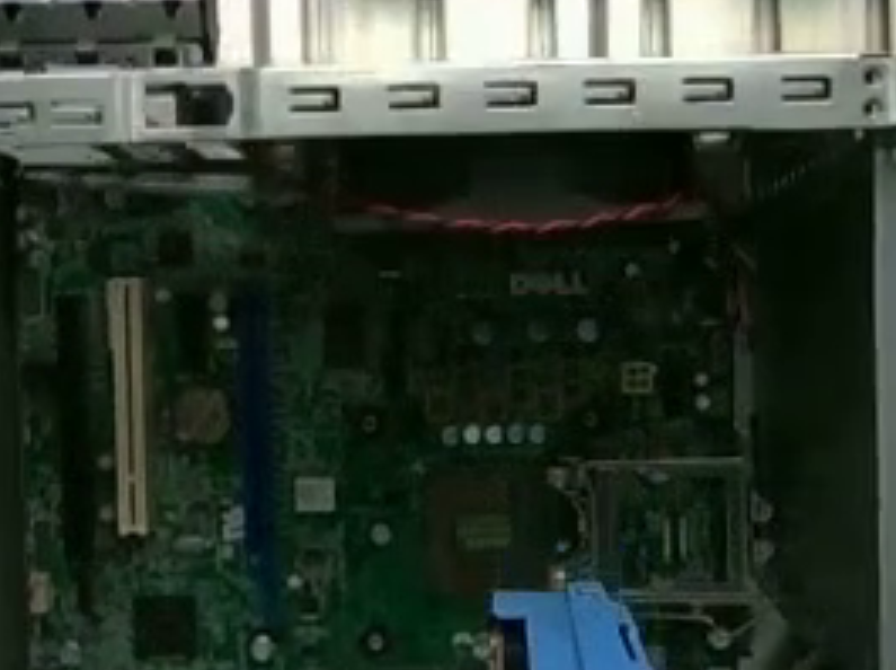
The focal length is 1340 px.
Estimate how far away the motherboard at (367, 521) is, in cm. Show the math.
True span ≈ 24.9 cm
Opposite edges: (28, 530), (762, 511)
Span in the image = √((762 - 28)² + (530 - 511)²) = 734 px
Distance from the camera = focal length · true span / span in the image = 1340 · 24.9 / 734 = 45.5 cm
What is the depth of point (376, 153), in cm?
31.4
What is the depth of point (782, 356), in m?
0.42
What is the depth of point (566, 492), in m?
0.45
